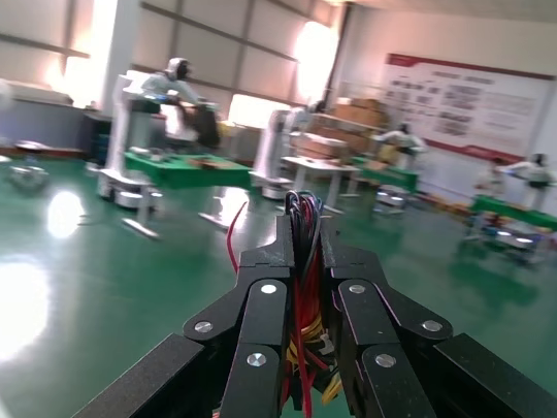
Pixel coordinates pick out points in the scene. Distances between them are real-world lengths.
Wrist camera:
Can you measure the spot at pixel 14,258 to the spot at pixel 137,287? Round it.

0.9 m

how far between the spot at pixel 351,84 and the spot at pixel 523,233
Round it.

4.7 m

In the actual world, the spot at pixel 435,96 is how far from the spot at pixel 356,191? Round it.

2.4 m

Please tell me the depth of the spot at pixel 332,42 as seen from the camera. Round it.

9.6 m

Tell me the distance from the camera to the spot at pixel 351,84. Round it.

9.7 m

